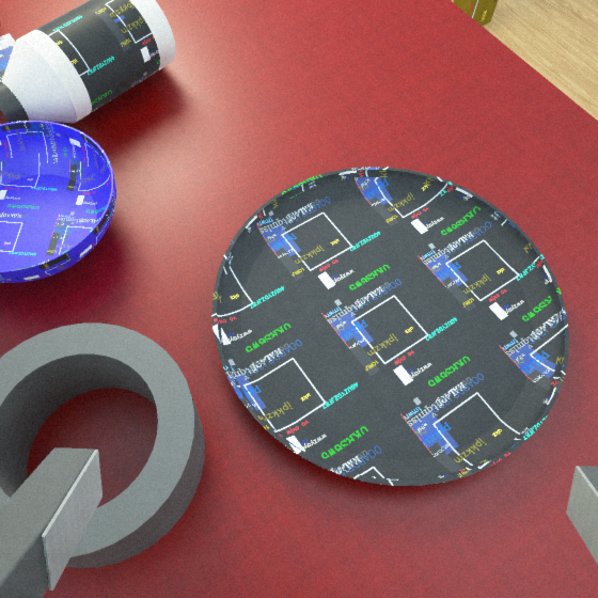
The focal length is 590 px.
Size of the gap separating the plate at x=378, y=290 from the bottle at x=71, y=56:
5.5 inches
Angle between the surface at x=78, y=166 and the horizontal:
45 deg
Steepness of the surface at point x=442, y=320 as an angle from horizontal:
0 deg
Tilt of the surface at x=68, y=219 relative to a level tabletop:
0 deg
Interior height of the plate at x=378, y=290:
0.5 inches
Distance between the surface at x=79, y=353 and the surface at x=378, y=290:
7.0 inches
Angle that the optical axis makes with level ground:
61 deg
